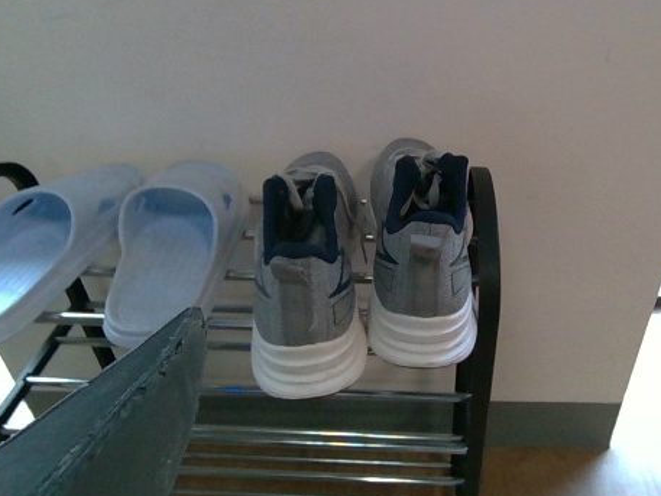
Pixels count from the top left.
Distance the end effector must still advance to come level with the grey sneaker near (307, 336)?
roughly 227 mm
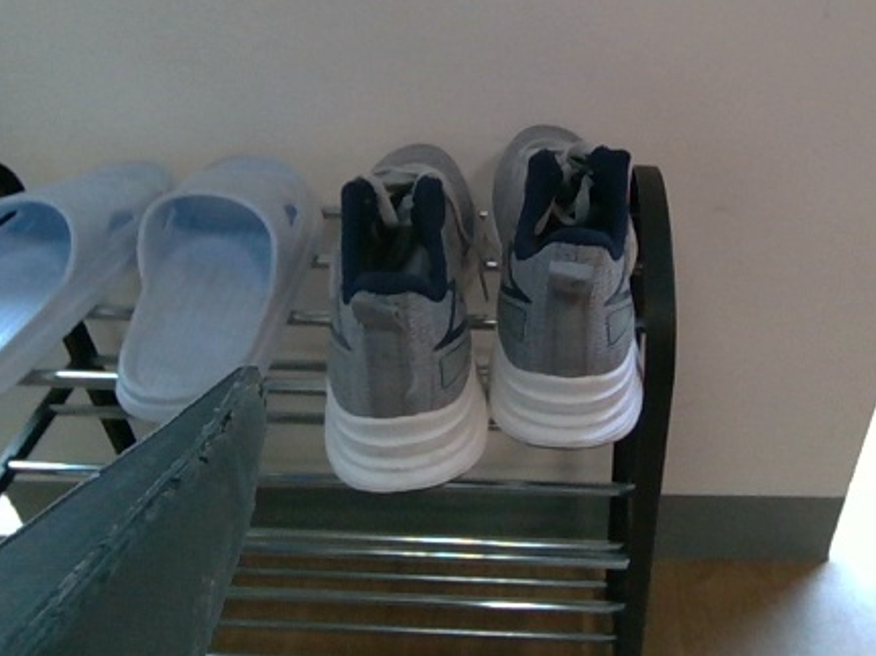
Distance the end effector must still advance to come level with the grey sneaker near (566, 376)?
roughly 233 mm
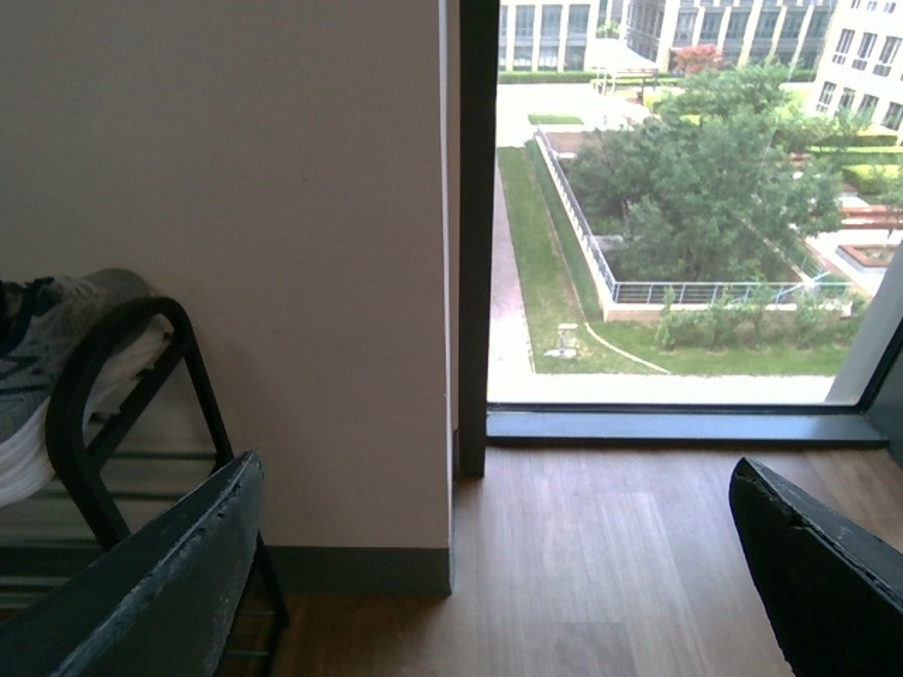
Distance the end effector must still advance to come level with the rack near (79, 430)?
roughly 239 mm
